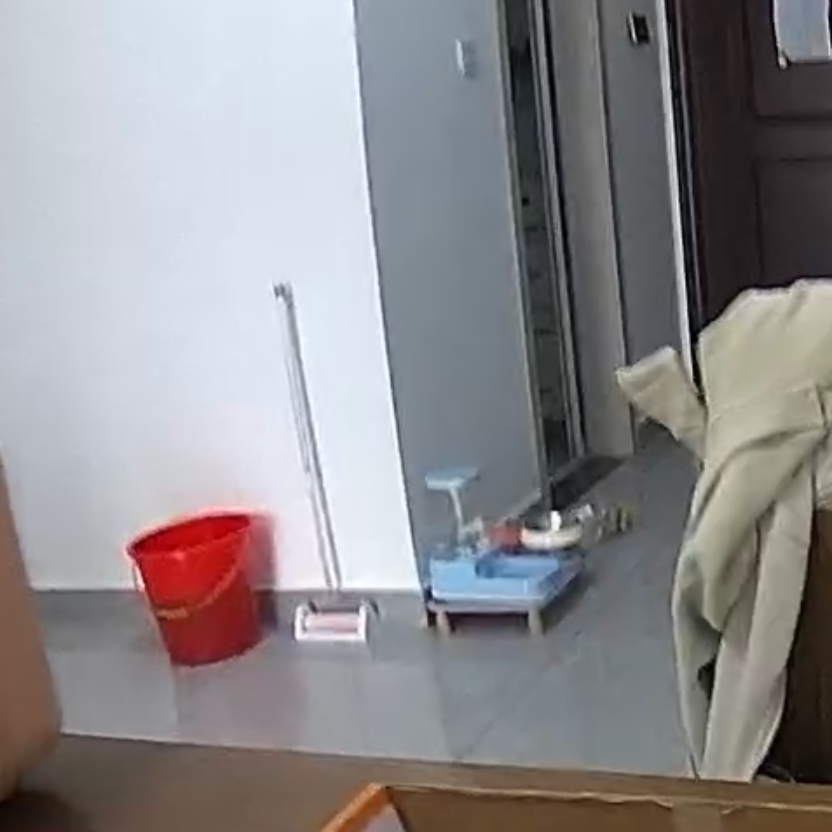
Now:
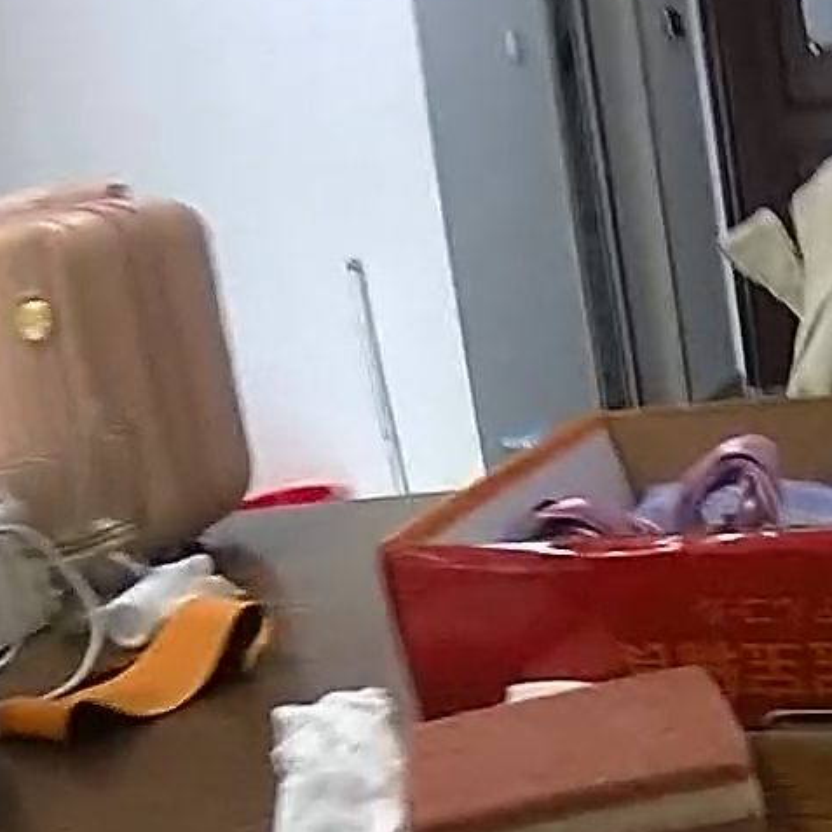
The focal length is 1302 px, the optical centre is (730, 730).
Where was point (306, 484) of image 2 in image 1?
[224, 511]
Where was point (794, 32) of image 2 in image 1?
[763, 43]
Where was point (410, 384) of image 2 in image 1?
[334, 414]
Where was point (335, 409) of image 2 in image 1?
[257, 440]
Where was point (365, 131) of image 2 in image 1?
[299, 150]
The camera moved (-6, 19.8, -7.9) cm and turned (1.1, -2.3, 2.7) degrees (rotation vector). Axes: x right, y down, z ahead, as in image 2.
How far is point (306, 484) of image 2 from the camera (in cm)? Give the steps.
Match in image 1: (224, 511)
Lens distortion: too large to triangulate
Depth ≈ 313.1 cm
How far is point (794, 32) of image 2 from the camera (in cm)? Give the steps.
Match in image 1: (763, 43)
Lens distortion: too large to triangulate
Depth ≈ 430.9 cm
